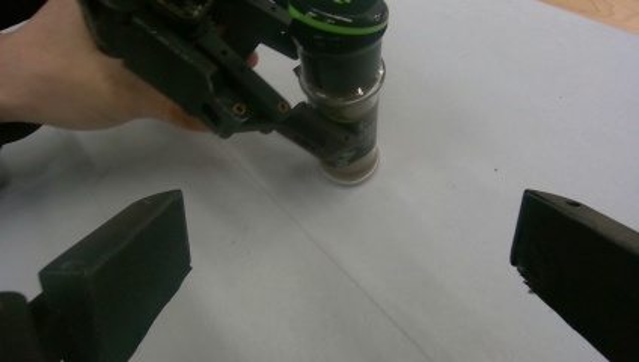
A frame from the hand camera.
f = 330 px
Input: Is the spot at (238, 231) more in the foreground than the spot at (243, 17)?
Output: no
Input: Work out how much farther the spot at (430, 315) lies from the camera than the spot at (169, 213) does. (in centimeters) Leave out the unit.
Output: 9
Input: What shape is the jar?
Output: Roughly cylindrical
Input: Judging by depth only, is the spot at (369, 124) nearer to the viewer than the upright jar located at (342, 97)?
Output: no
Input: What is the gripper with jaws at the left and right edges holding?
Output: Nothing; its jaws are open and empty.
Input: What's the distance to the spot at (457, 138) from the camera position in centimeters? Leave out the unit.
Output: 22
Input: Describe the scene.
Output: A hand at the upper left holds a dark gripper-like device around a clear jar with a black and green lid. The jar is over a white surface with a faint crease running across it. Two dark gripper jaws reach in from the lower left and right edges.
